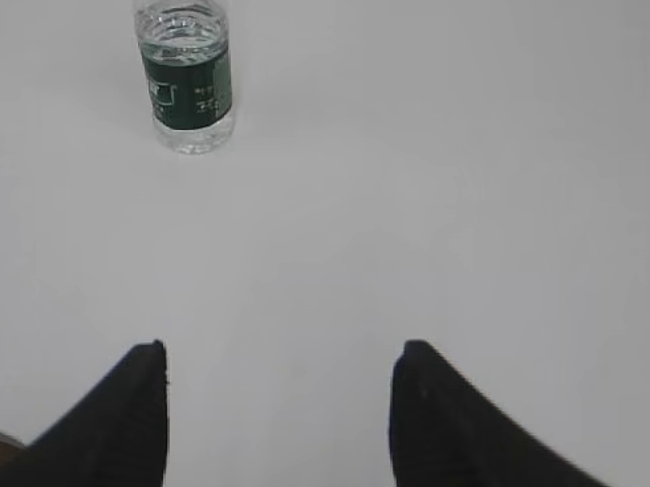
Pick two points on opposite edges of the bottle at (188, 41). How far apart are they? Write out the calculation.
Real span: about 5.7 cm
Opposite edges: (138, 45), (228, 38)
Apparent span = sqrt((228 - 138)^2 + (45 - 38)^2) = 90 px
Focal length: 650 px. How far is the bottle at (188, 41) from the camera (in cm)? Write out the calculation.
Distance = focal length * real span / apparent span = 650 * 5.7 / 90 = 41.2 cm
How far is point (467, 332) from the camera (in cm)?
39.1
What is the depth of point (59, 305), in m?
0.388
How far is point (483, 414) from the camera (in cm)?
9.0
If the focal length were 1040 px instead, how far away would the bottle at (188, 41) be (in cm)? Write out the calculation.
Distance = focal length * real span / apparent span = 1040 * 5.7 / 90 = 65.9 cm
